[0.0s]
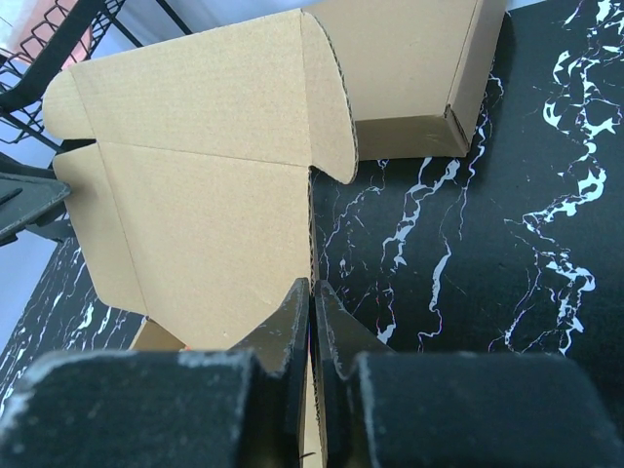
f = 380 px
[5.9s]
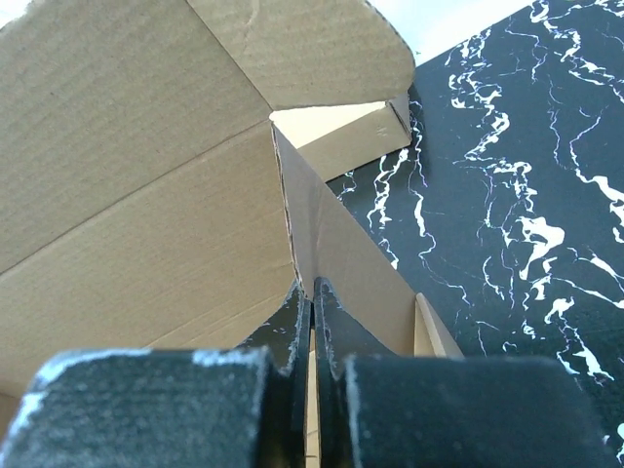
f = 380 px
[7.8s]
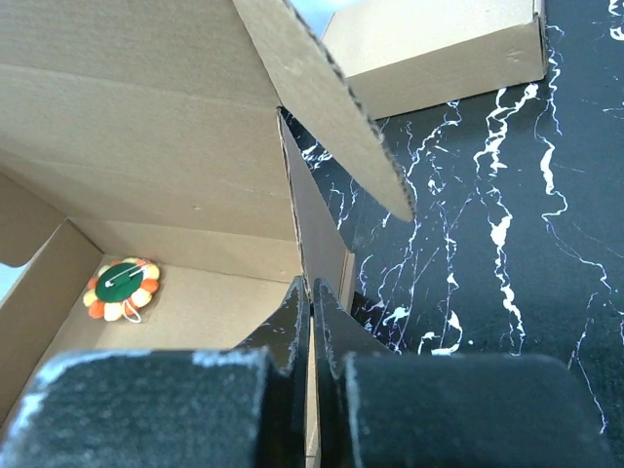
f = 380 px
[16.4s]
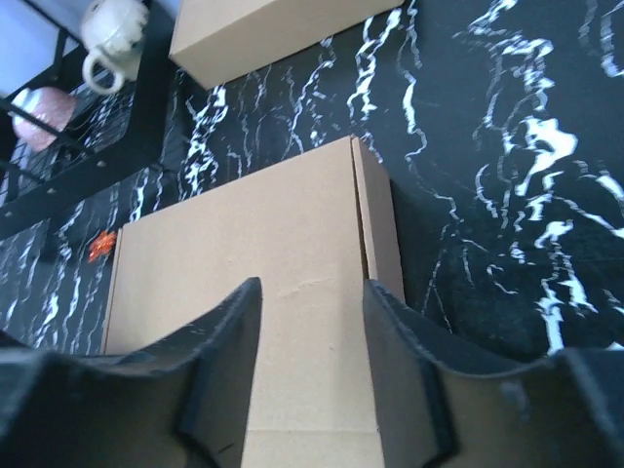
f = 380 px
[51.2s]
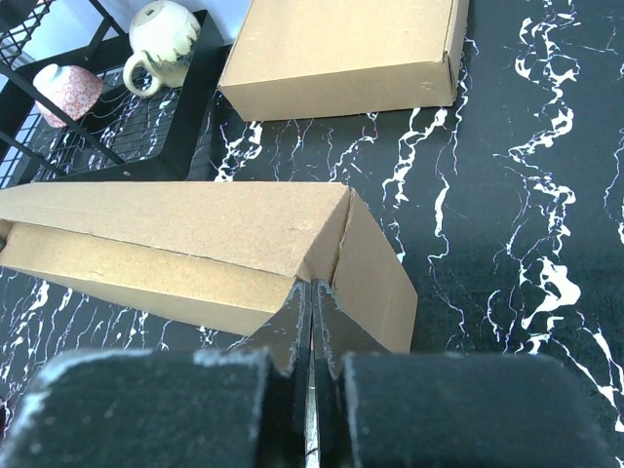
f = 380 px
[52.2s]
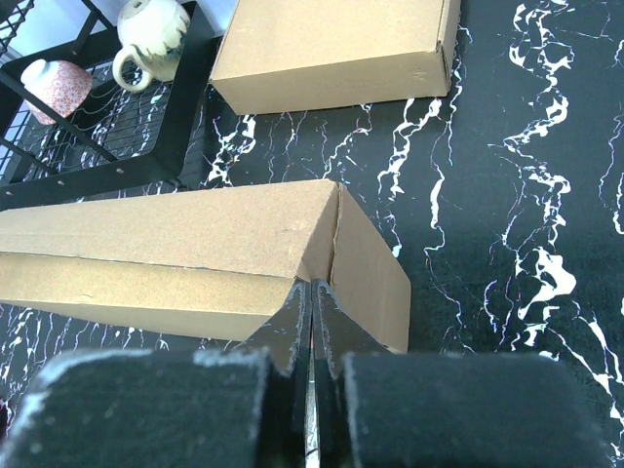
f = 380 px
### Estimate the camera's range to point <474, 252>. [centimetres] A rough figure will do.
31

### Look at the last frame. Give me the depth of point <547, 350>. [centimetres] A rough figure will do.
27

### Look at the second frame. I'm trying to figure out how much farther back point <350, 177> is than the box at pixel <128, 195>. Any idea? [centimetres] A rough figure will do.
31

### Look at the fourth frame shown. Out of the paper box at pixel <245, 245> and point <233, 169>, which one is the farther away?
point <233, 169>

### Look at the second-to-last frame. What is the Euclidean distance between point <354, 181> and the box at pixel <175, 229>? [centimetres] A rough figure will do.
24

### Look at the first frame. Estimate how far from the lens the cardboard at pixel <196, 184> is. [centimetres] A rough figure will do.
21

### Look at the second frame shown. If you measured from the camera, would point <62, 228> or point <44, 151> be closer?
point <44, 151>

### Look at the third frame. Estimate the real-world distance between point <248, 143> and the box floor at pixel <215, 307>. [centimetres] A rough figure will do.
18

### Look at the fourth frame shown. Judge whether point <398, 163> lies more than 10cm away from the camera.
Yes.

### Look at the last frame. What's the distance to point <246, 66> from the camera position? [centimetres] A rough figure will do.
42

